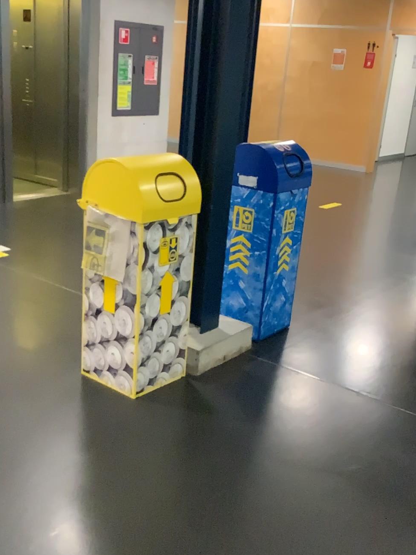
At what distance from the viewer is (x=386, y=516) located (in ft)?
7.96

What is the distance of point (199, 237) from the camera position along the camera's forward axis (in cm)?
344

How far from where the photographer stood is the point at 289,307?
4.16m

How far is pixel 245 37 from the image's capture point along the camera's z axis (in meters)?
3.18

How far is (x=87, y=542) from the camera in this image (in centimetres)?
215

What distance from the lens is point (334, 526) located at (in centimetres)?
235

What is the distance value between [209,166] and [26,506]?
1832 millimetres

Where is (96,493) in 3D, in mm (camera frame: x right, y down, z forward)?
(-392, 766, 2400)

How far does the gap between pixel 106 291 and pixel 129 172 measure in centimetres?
53

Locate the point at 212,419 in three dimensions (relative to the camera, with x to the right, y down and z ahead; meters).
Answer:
(0.02, 0.62, 2.97)

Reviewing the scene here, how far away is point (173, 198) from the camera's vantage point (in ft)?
9.68

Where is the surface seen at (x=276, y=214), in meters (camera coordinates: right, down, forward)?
(0.37, -0.34, 3.72)

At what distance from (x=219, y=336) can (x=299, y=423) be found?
85 centimetres

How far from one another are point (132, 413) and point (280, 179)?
4.91 feet

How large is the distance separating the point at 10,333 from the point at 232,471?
164cm

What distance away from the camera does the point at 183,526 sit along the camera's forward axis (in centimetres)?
228

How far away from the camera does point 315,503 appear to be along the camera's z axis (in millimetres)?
2458
